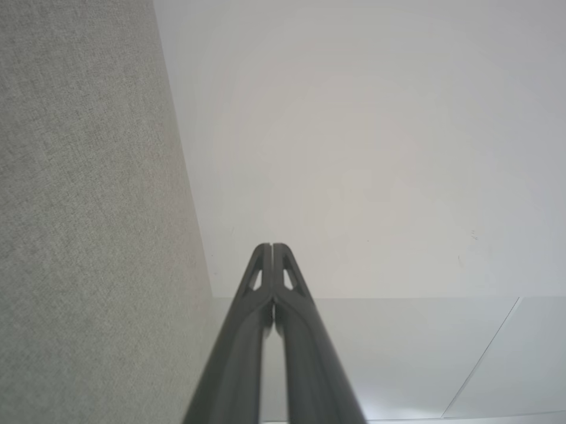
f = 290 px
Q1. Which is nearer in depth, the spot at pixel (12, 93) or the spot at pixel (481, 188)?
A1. spot at pixel (12, 93)

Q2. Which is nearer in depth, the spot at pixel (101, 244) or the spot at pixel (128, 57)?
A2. spot at pixel (101, 244)

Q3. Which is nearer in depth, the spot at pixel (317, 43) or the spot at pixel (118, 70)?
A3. spot at pixel (118, 70)

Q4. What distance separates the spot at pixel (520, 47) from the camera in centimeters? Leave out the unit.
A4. 41.7

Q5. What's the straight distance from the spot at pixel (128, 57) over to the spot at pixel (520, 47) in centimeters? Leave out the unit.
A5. 53.6

